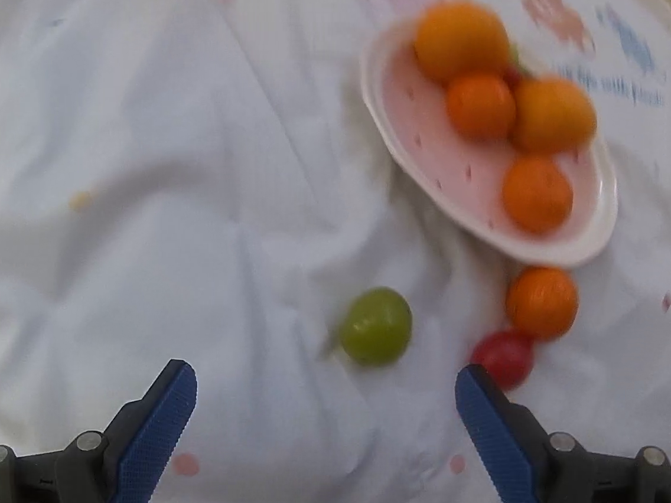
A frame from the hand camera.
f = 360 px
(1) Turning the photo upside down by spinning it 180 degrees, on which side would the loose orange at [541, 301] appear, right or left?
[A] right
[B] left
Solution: [B] left
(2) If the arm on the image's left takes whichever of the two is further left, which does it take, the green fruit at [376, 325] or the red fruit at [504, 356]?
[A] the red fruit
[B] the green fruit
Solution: [B] the green fruit
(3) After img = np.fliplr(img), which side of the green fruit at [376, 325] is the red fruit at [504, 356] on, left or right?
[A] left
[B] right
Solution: [A] left
